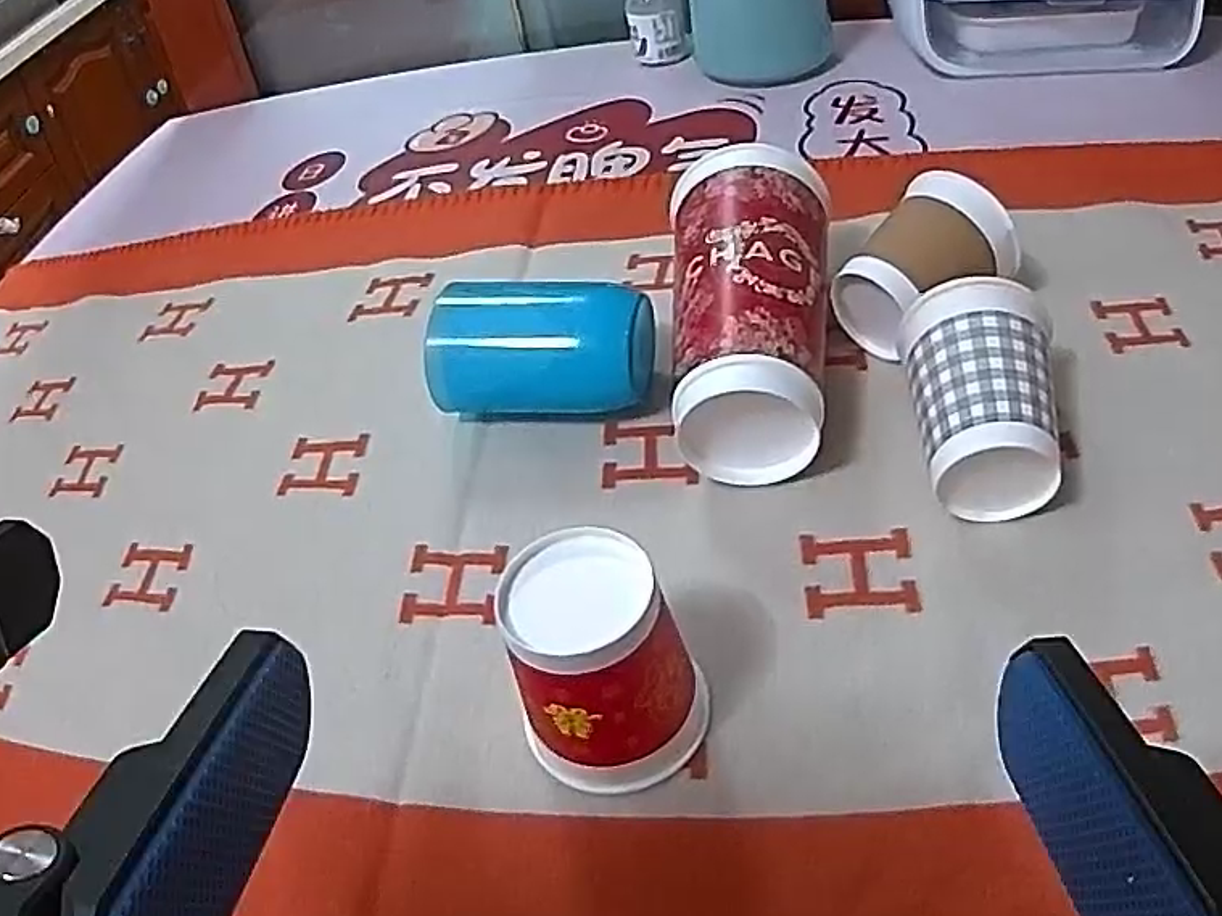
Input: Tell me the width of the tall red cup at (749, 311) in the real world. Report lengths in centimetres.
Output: 7.2 centimetres
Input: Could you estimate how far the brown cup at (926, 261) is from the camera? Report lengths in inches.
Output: 18.4 inches
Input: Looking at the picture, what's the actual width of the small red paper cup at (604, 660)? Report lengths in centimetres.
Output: 5.8 centimetres
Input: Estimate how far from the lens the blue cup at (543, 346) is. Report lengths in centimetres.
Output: 46.9 centimetres
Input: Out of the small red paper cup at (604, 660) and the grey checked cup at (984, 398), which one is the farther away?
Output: The grey checked cup
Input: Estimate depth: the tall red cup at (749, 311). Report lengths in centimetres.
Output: 43.2 centimetres
